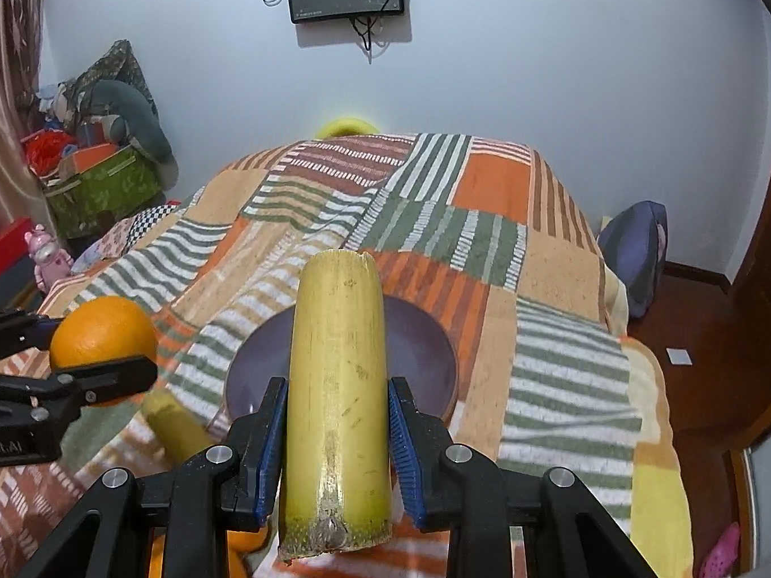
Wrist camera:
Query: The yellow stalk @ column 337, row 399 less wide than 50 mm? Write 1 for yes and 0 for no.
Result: 1
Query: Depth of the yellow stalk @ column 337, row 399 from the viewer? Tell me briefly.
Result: The yellow stalk @ column 337, row 399 appears at a camera distance of 97 mm.
